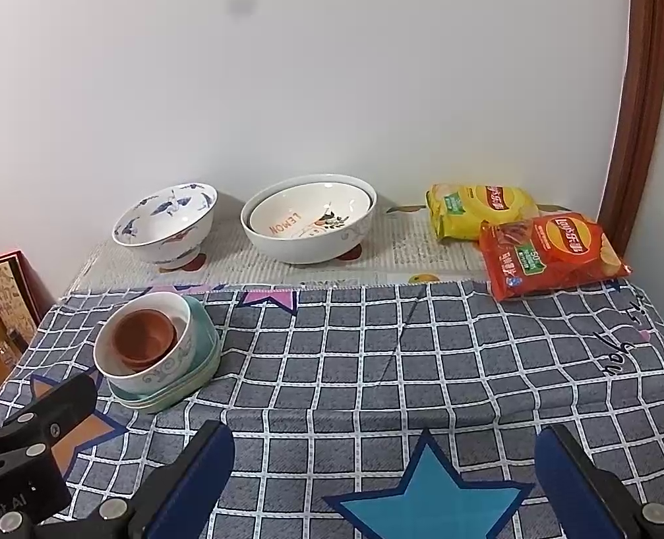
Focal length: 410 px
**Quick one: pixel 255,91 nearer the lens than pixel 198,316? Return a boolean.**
False

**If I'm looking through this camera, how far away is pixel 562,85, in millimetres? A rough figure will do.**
About 540 mm.

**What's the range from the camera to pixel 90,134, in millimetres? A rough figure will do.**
About 632 mm.

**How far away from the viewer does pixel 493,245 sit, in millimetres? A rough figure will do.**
About 483 mm.

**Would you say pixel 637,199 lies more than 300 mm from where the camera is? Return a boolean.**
True

